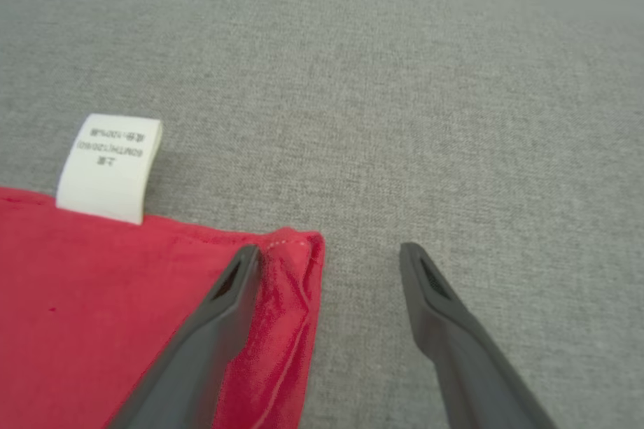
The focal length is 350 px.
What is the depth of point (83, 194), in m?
0.10
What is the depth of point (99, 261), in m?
0.10
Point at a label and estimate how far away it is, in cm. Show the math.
Position in the image: (110, 168)
Opposite edges: (97, 215), (120, 115)
Size in pixels = sqrt((120 - 97)^2 + (215 - 115)^2) = 103 px
Actual size: about 3.1 cm
Depth = focal length * actual size / size in pixels = 350 * 3.1 / 103 = 10.5 cm
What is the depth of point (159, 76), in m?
0.14
